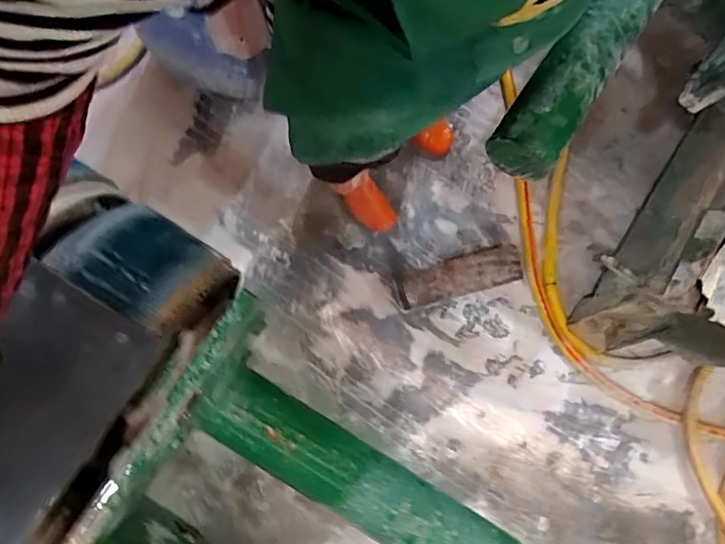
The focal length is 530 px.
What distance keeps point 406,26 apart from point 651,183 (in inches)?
50.31

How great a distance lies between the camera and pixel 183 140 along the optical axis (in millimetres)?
1288

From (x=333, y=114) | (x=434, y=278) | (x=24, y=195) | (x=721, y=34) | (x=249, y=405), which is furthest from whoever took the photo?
(x=434, y=278)

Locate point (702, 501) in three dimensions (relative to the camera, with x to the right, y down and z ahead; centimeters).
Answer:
(82.4, 55.7, 129.1)

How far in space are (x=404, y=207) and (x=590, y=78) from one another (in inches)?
27.49

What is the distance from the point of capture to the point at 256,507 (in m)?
1.21

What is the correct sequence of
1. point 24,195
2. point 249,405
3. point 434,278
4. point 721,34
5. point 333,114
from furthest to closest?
point 434,278
point 721,34
point 249,405
point 333,114
point 24,195

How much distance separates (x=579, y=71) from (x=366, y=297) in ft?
2.48

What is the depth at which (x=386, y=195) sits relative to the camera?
4.324 ft

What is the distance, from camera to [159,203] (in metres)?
1.24

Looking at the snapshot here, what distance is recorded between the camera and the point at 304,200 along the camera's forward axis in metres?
1.31

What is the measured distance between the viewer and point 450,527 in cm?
61.1

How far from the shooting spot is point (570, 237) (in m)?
1.32

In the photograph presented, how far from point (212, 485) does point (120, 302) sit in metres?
0.80

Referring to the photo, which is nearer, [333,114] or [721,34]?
[333,114]

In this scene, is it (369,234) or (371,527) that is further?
(369,234)

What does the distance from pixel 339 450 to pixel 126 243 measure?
12.80 inches

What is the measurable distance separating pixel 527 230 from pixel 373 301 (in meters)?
0.42

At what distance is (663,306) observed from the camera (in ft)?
3.50

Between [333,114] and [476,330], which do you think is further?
[476,330]

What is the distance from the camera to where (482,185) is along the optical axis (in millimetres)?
1332

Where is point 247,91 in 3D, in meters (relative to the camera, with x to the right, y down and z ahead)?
(-0.258, -0.406, 1.198)

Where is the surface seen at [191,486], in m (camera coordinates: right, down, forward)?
(-0.364, 0.454, 1.130)
